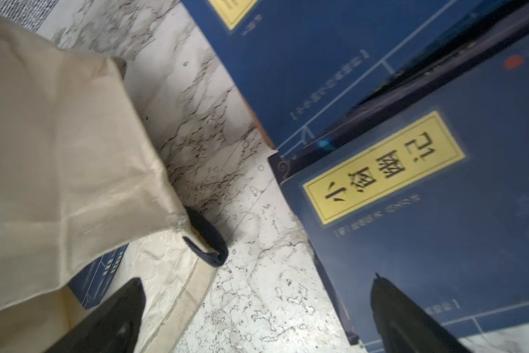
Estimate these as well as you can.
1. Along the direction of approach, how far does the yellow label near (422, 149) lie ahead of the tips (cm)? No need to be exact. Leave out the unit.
7
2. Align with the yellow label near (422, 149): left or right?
right
